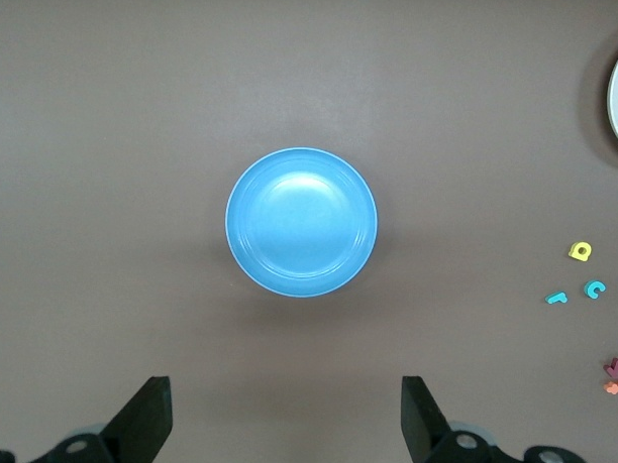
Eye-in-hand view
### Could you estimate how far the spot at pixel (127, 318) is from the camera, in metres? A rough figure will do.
around 0.55 m

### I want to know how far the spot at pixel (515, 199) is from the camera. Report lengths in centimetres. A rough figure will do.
around 53 cm

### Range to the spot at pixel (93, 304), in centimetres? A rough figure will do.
around 55 cm

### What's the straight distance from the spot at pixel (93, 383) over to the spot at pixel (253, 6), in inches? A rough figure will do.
around 22 in

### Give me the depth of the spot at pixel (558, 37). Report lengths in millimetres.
around 497 mm

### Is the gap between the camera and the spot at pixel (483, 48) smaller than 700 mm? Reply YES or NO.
YES

